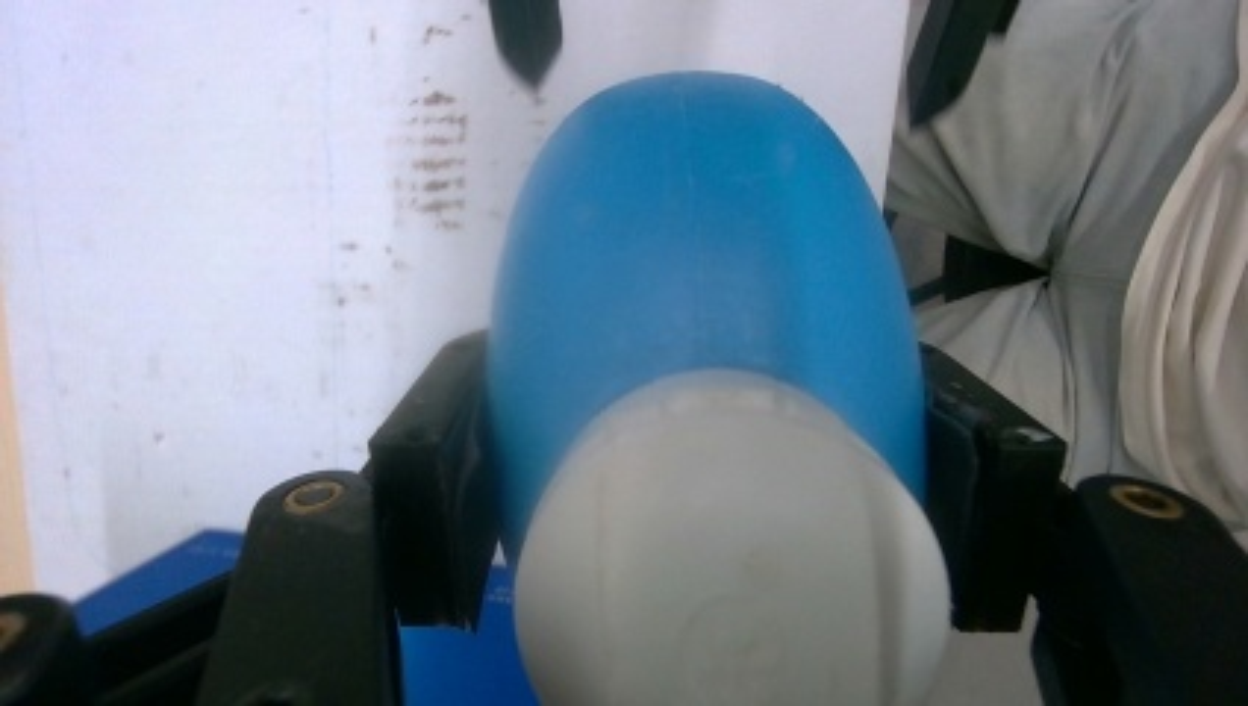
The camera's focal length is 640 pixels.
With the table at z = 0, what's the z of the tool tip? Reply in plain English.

I'd estimate 24.0 cm.

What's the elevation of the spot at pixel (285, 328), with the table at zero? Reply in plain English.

Its height is 0.0 cm.

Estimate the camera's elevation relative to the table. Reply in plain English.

The camera is at 35.1 cm.

